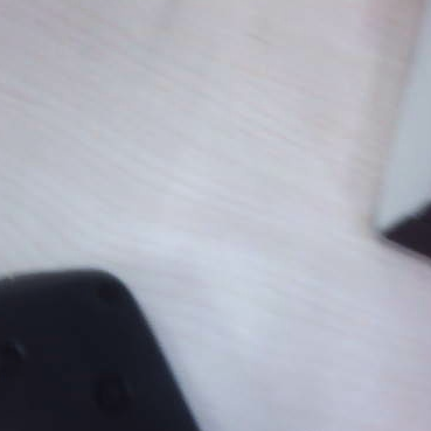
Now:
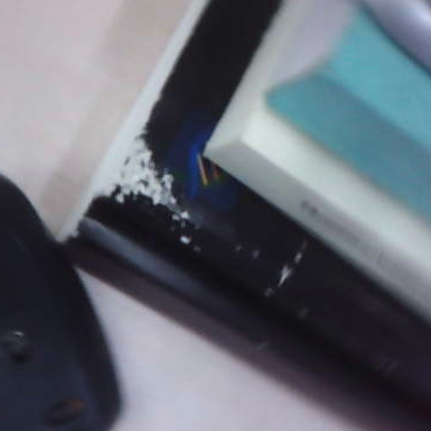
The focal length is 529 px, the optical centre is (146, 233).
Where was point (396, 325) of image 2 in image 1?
out of view
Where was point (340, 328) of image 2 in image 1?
out of view
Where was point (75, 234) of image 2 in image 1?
out of view
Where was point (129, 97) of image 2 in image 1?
[404, 73]
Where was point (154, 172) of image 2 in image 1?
out of view
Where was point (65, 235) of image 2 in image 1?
[412, 208]
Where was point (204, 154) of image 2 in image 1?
out of view
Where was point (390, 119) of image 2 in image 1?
out of view
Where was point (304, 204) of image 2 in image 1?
out of view
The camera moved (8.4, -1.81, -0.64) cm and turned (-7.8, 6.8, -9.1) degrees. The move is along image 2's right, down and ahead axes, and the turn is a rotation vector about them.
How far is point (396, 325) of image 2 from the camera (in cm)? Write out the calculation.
Match in image 1: out of view, so can't triangulate
Depth ≈ 16.7 cm
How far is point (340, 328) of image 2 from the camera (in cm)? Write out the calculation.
Match in image 1: out of view, so can't triangulate
Depth ≈ 16.2 cm
